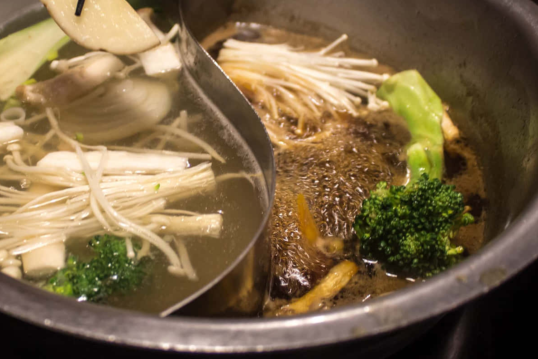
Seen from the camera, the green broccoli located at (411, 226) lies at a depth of 24.2 centimetres.
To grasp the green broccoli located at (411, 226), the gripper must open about 4.7 centimetres.
